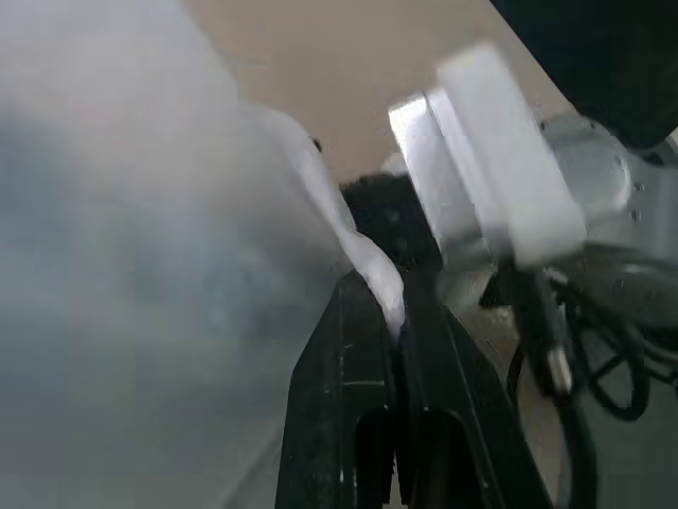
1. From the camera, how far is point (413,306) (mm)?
around 72 mm
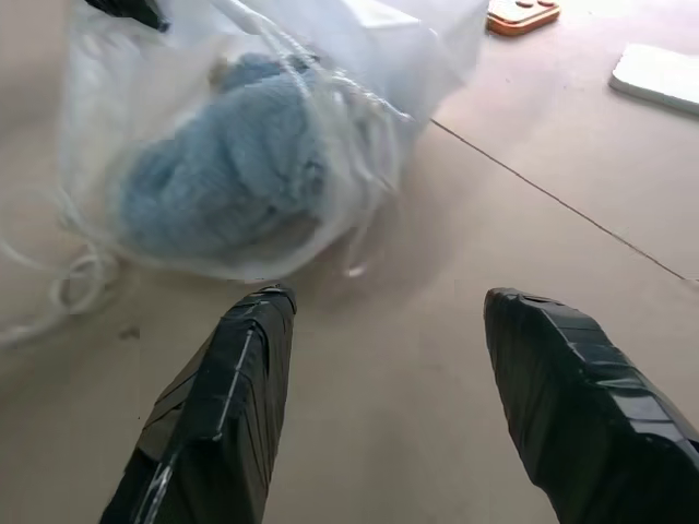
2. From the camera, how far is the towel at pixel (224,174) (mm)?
around 147 mm
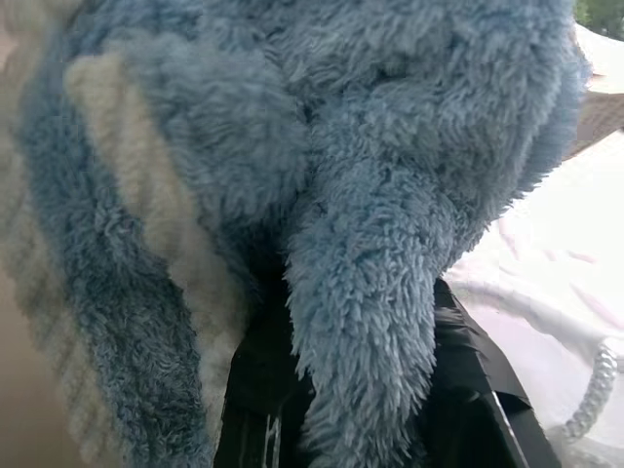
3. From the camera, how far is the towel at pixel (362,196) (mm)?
around 58 mm
